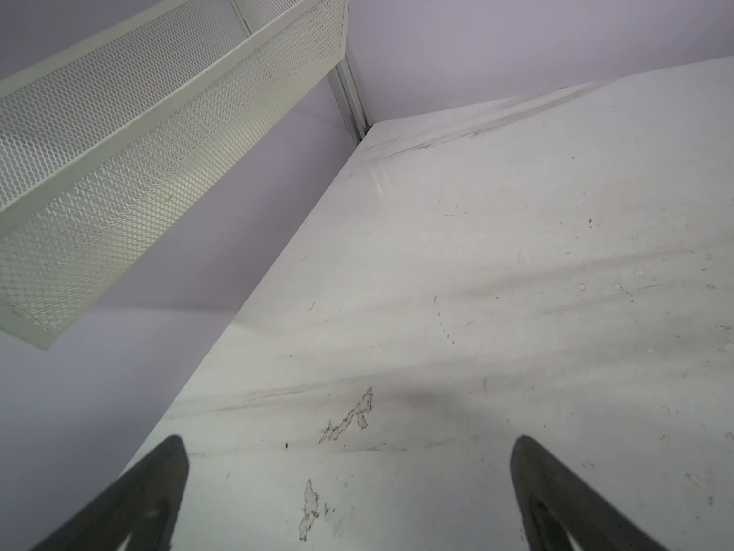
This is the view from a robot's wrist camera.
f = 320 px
- Find the depth of the spot at pixel (201, 151). Answer in cm.
= 19.1
- Estimate how far from the lens the spot at pixel (671, 372) is. Answer in cm.
= 17.5
- Tell me the distance from the camera to the spot at pixel (385, 74). Answer in cm.
= 48.9
- Please tell me the depth of the spot at pixel (532, 266) as seen from the camera. Answer in cm.
= 24.6
